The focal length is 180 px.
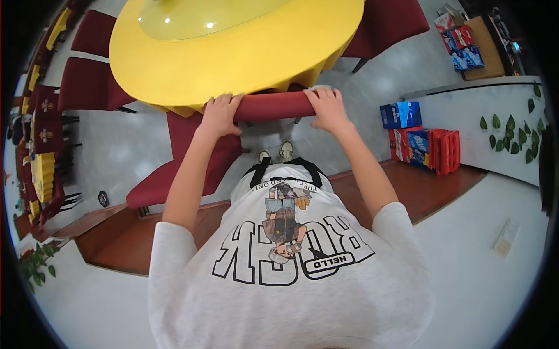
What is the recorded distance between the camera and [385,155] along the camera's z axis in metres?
1.536

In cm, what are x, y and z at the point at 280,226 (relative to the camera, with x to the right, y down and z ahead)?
(-0.1, 8.7, 27.3)

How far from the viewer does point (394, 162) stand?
4.669 ft

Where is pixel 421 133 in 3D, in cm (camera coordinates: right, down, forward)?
(104.8, -28.2, 101.3)

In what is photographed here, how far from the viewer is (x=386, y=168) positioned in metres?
1.424

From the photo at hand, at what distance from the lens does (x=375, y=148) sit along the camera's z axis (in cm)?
153.4

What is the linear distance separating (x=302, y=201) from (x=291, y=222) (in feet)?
0.214

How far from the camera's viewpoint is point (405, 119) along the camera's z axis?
1.177 meters

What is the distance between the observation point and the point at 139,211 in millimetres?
1453

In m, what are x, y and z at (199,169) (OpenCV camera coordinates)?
(-0.173, -0.005, 0.356)

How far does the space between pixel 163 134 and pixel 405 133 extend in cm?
211.1

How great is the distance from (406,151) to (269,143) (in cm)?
118.7

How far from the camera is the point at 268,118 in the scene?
0.494 m

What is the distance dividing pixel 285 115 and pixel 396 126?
127.1 centimetres

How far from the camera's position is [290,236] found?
0.845 ft

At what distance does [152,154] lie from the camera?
1.346 m

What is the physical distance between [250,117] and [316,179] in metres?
0.260

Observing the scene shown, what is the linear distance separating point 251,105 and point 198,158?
0.213 m
